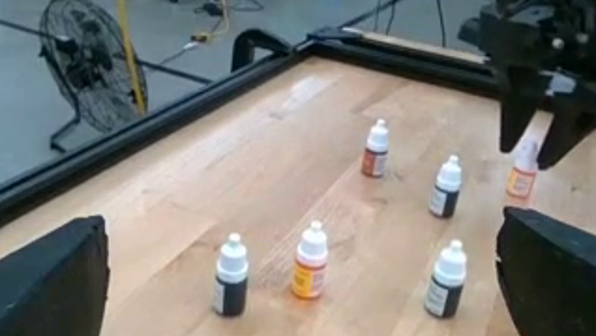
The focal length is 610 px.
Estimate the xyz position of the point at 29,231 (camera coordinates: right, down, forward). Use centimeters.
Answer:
(-18.3, 4.3, 40.1)

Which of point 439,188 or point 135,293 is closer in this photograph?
point 135,293

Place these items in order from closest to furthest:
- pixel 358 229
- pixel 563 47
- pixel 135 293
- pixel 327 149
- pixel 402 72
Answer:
pixel 135 293
pixel 563 47
pixel 358 229
pixel 327 149
pixel 402 72

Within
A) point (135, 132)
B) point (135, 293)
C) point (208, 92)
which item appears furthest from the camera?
point (208, 92)

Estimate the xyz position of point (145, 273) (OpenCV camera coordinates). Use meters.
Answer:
(-0.098, 0.066, 0.384)

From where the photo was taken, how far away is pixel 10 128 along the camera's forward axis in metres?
2.117

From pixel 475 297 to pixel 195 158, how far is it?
0.817 ft

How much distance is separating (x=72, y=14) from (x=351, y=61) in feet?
4.811

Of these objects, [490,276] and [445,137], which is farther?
[445,137]

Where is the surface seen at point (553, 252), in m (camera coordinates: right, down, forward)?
(0.037, 0.012, 0.093)

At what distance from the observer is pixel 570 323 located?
9.1 cm

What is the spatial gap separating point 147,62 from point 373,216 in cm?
250.6

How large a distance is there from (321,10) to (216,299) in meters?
3.366

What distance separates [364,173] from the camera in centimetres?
53.5

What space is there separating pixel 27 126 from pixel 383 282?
2046 mm

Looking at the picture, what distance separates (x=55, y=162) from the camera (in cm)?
45.2

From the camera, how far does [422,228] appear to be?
469mm

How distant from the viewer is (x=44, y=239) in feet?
0.295

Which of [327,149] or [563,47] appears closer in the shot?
[563,47]

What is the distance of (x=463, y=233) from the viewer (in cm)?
47.1

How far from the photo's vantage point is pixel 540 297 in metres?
0.097

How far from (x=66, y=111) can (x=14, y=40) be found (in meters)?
0.942

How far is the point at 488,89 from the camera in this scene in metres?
0.745
